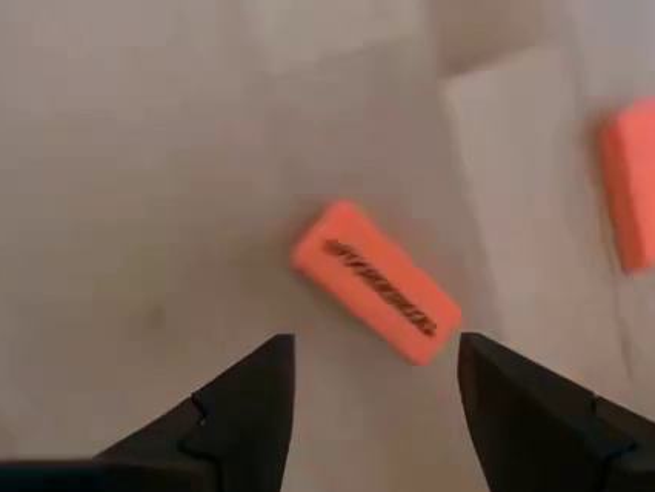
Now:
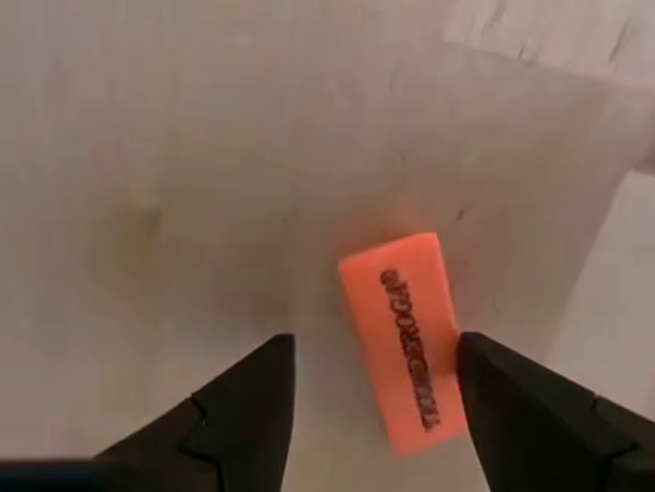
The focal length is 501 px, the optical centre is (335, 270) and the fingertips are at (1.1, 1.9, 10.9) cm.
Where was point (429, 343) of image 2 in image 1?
[394, 276]
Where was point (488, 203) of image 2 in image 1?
[367, 162]
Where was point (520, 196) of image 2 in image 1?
[384, 145]
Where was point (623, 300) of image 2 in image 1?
[505, 168]
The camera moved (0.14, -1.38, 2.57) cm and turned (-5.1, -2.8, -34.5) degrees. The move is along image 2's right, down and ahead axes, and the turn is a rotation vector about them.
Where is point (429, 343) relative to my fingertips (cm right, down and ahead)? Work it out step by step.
In image 1: (394, 276)
Lens distortion: small
With the camera's turn undone = (394, 276) rotated by (5.1, 2.8, 34.5) degrees = (417, 274)
Shift in y = 274 - 343 = -69 px
Pixels from centre = 274 - 270 = 4 px
Depth = (focal length * move down - pixels from centre * move ahead) / shift = (501 * (-1.38) - 4 * 2.57) / (-69) = (-691.38 - 10.28) / (-69) = -701.66 / (-69) = 10.2 cm
Right of the camera = (x - centre x) * depth / focal length = (429 - 335) * 10.2 / 501 = 1.9 cm
Down from the camera = (y - centre y) * depth / focal length = (343 - 270) * 10.2 / 501 = 1.5 cm
From the fingertips = (right, down, depth) - fingertips = (1.9, 1.5, 10.2) - (1.1, 1.9, 10.9) = (0.8, -0.4, -0.7) cm
Between the fingers? yes
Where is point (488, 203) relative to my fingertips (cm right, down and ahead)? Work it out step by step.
In image 1: (367, 162)
Lens distortion: small
With the camera's turn undone = (367, 162) rotated by (5.1, 2.8, 34.5) degrees = (462, 162)
Shift in y = 162 - 203 = -41 px
Pixels from centre = 162 - 270 = -108 px
Depth = (focal length * move down - pixels from centre * move ahead) / shift = (501 * (-1.38) - (-108) * 2.57) / (-41) = (-691.38 - (-277.56)) / (-41) = -413.82 / (-41) = 10.1 cm
Right of the camera = (x - centre x) * depth / focal length = (488 - 335) * 10.1 / 501 = 3.1 cm
Down from the camera = (y - centre y) * depth / focal length = (203 - 270) * 10.1 / 501 = -1.4 cm
From the fingertips = (right, down, depth) - fingertips = (3.1, -1.4, 10.1) - (1.1, 1.9, 10.9) = (2.0, -3.3, -0.8) cm
Between the fingers? no
